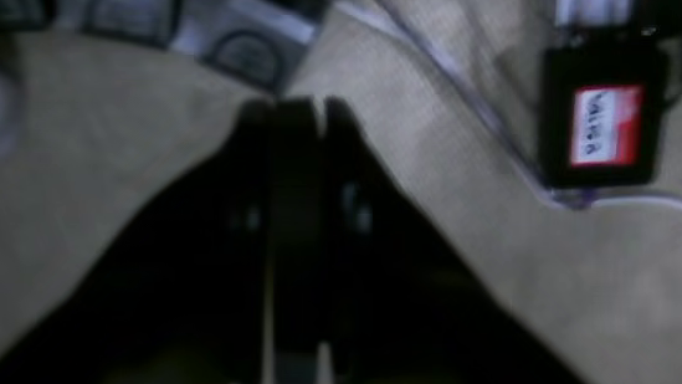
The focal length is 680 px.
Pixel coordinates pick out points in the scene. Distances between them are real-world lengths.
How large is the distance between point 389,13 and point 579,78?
0.183 m

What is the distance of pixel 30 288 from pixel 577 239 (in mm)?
653

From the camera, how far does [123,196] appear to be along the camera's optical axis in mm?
736

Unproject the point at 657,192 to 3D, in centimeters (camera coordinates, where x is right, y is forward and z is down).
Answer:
(34.7, 77.5, -0.2)

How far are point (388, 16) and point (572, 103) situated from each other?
187mm

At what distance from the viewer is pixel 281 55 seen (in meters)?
0.627

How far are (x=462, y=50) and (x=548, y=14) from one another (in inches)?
3.48

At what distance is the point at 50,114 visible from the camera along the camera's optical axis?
691 millimetres

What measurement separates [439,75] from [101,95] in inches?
13.63

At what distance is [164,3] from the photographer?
59.8 cm

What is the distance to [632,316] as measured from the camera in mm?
856

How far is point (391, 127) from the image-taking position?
718 mm

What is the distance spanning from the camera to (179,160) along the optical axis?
71.2cm

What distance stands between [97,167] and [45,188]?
0.072 m

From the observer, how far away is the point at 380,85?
0.691m

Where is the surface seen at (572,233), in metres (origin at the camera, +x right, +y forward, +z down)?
(0.259, 0.793, 0.045)

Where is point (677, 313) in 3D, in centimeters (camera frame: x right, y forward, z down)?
(40.0, 85.2, 14.4)

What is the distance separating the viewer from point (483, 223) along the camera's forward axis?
782 mm
